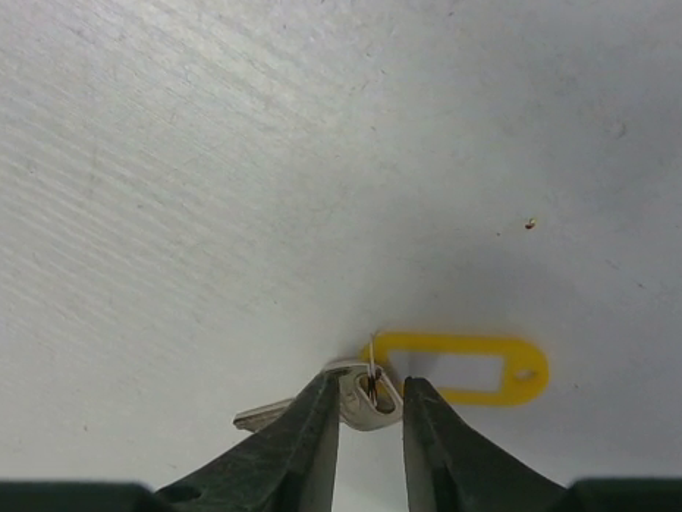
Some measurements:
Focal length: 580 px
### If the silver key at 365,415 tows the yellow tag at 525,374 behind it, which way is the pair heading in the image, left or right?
Left.

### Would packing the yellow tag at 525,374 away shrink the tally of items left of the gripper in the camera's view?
No.

